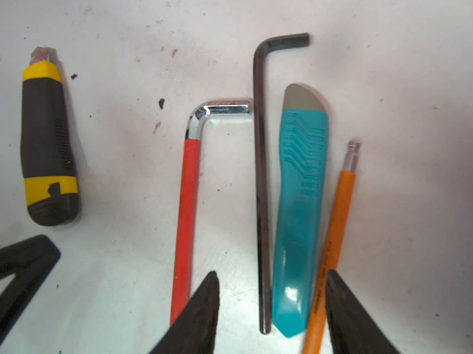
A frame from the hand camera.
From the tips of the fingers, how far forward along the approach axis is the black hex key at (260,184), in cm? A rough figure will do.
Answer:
about 7 centimetres
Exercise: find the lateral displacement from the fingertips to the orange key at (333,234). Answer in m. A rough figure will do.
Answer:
right 0.04 metres
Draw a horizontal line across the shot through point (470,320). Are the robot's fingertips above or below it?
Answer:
above
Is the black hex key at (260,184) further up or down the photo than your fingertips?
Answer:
up
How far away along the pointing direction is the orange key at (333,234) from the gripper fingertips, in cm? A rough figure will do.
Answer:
about 4 centimetres
